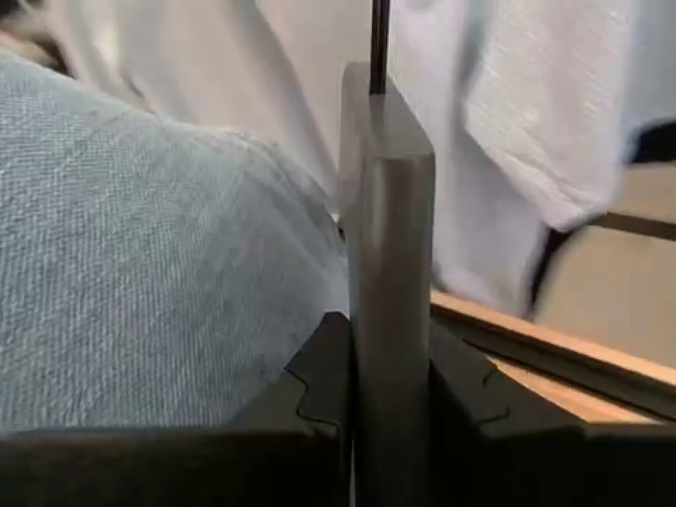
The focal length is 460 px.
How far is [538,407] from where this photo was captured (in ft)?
0.207

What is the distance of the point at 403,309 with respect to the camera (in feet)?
0.234

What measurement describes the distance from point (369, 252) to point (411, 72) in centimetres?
25.4

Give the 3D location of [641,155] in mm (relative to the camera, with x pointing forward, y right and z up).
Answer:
(302, 201, 65)

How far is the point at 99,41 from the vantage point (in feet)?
1.463

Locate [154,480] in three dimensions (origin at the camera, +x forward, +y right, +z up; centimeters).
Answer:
(3.6, -1.4, -1.8)

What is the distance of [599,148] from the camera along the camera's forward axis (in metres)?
0.276

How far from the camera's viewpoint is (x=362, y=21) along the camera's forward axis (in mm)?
306

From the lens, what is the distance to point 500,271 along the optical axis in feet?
1.385

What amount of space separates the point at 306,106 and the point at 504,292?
25.2 centimetres

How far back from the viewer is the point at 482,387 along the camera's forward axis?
6.9cm

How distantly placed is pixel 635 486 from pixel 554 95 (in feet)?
0.901

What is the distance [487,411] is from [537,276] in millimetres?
407

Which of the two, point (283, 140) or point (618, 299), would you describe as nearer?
point (283, 140)

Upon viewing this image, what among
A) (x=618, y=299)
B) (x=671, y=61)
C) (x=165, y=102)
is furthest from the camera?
(x=618, y=299)

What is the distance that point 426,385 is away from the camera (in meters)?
0.075

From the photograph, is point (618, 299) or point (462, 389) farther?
point (618, 299)
